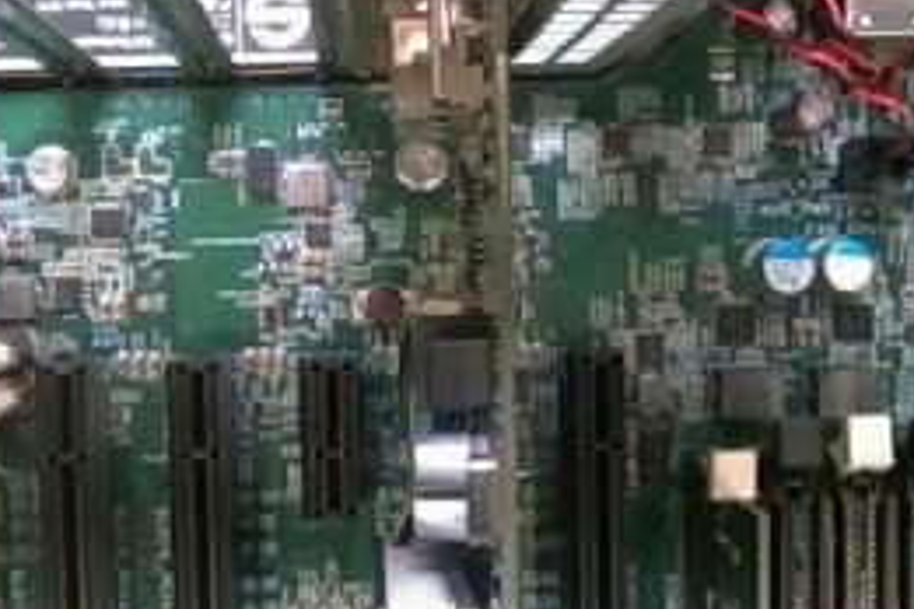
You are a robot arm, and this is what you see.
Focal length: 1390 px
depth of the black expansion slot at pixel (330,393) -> Close to 8 inches.
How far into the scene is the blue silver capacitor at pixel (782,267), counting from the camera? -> About 8 inches.
